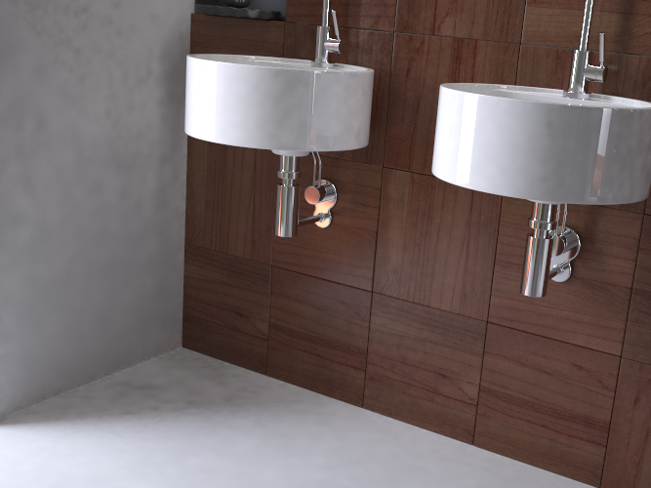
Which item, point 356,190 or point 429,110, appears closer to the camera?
point 429,110

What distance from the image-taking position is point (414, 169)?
204cm

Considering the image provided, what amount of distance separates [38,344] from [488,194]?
3.73ft

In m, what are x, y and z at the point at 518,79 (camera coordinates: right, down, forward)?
(0.42, -0.36, 1.85)

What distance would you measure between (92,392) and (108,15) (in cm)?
94

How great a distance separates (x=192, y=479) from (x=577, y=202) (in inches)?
39.5

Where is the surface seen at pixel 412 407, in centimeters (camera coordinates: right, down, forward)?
(22, 41, 216)

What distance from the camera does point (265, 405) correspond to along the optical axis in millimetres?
2234

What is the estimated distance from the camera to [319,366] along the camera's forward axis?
2.30 meters

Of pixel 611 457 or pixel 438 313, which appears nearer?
pixel 611 457

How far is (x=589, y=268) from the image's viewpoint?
1.83 metres

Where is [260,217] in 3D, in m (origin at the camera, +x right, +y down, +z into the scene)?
(-0.17, -0.07, 2.33)

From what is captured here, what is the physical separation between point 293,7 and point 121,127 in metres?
0.53

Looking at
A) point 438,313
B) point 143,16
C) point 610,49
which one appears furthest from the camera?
point 143,16

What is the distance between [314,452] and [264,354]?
456 millimetres

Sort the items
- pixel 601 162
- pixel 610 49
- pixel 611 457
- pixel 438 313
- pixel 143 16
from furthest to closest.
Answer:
pixel 143 16
pixel 438 313
pixel 611 457
pixel 610 49
pixel 601 162

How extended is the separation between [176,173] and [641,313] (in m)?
1.29

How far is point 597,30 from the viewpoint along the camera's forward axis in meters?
1.74

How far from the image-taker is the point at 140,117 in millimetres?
2268

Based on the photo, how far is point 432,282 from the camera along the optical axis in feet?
6.76

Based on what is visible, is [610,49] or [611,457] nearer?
[610,49]

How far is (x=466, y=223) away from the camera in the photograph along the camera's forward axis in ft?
6.51

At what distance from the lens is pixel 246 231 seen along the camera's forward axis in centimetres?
236
